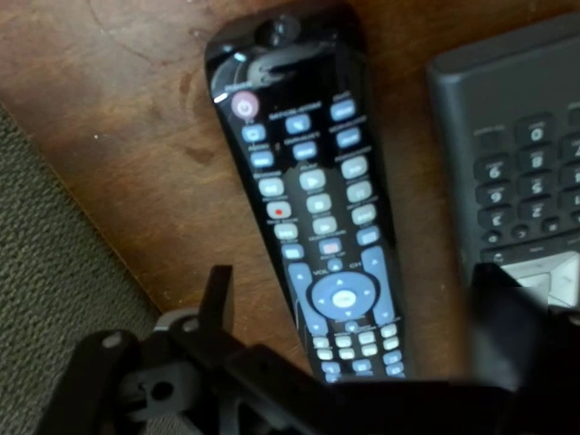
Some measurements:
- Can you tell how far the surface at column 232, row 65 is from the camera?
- It's about 12.8 cm away.
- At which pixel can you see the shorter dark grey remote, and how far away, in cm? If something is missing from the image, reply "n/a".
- column 522, row 109, 13.6 cm
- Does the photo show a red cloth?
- nope
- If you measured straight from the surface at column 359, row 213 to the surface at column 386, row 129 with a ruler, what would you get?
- About 3.5 cm.
